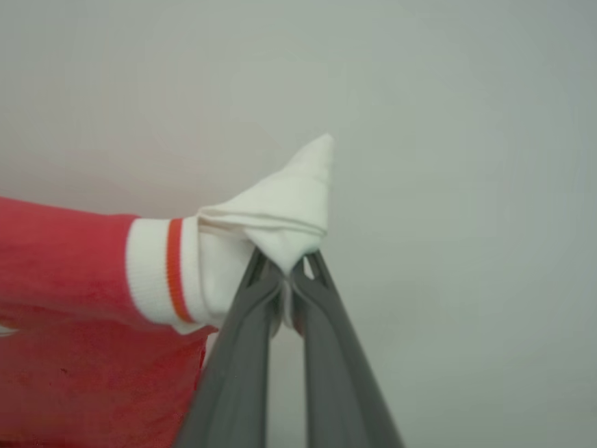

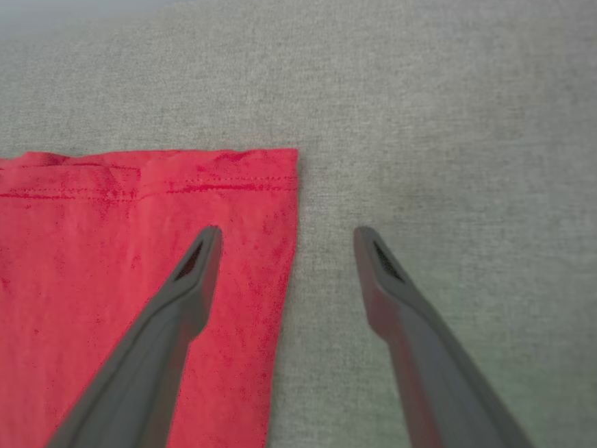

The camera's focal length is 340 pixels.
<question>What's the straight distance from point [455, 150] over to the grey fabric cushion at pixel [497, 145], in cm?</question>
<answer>1.6 centimeters.</answer>
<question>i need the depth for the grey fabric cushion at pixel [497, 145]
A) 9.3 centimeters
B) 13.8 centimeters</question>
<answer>B</answer>
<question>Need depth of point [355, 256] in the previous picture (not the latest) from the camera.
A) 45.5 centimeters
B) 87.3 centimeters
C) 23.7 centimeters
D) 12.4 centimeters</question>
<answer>C</answer>
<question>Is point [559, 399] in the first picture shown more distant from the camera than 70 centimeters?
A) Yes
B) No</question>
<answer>B</answer>
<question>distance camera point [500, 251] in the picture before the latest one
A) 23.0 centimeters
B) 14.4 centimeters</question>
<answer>A</answer>
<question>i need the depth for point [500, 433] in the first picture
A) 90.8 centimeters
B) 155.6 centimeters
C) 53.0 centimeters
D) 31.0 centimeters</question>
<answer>D</answer>
